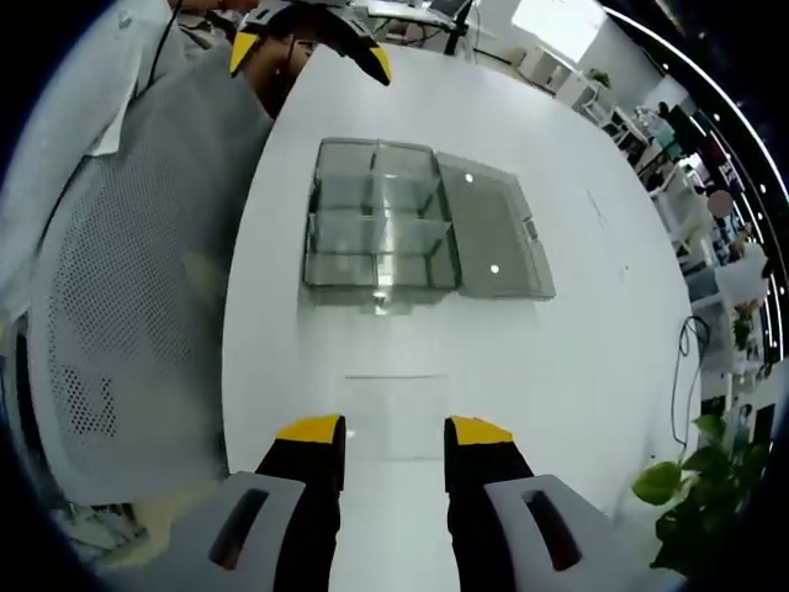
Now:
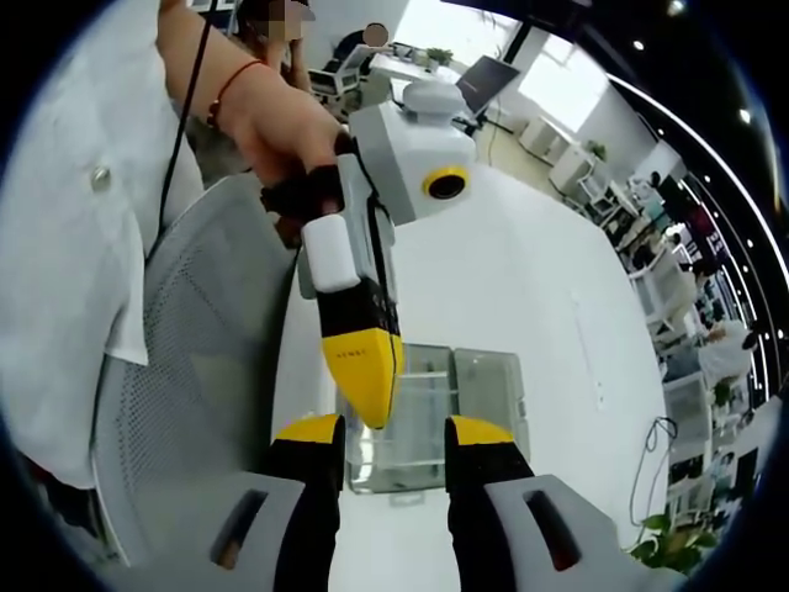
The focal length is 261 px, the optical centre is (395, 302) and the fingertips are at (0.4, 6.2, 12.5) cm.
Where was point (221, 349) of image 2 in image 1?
[190, 180]
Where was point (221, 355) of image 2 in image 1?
[190, 186]
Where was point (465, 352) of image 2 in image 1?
[451, 159]
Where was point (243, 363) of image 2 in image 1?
[211, 200]
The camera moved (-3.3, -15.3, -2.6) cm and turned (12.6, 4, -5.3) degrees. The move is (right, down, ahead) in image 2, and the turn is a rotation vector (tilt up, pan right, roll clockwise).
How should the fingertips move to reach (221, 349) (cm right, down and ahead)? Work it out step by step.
In image 1: (190, 180)
Lens distortion: too large to triangulate
Depth: about 21.5 cm
Right of the camera: about -17.4 cm
Down from the camera: about 4.7 cm
From the fingertips = (right, down, depth) - fingertips = (-17.4, 4.7, 21.5) - (0.4, 6.2, 12.5) = (-17.8, -1.5, 9.0) cm
Is that point where the fingertips would close? no
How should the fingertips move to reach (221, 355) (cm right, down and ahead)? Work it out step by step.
In image 1: (190, 186)
Lens distortion: too large to triangulate
Depth: about 21.4 cm
Right of the camera: about -17.3 cm
Down from the camera: about 5.3 cm
From the fingertips = (right, down, depth) - fingertips = (-17.3, 5.3, 21.4) - (0.4, 6.2, 12.5) = (-17.7, -0.9, 8.9) cm
Is that point where the fingertips would close? no
